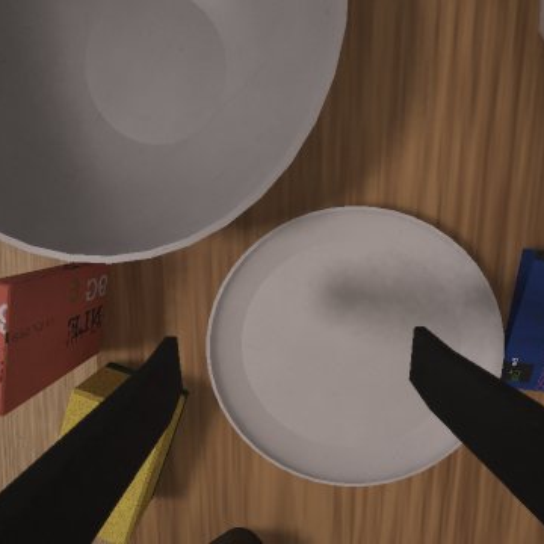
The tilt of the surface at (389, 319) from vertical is 90°.
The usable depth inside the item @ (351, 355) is 0.4 inches.
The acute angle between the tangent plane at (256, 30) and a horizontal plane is 37°.
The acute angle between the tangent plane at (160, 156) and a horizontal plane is 14°.
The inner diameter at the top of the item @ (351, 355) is 6.4 inches.
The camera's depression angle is 79°.
